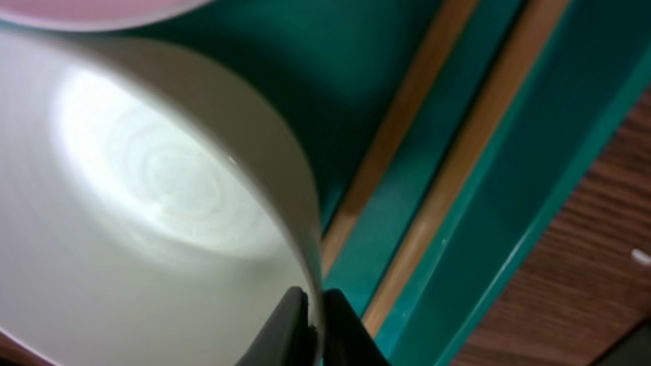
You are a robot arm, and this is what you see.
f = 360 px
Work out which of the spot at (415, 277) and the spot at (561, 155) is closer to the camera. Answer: spot at (561, 155)
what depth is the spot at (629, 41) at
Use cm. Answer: 7.9
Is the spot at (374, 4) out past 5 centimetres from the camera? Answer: yep
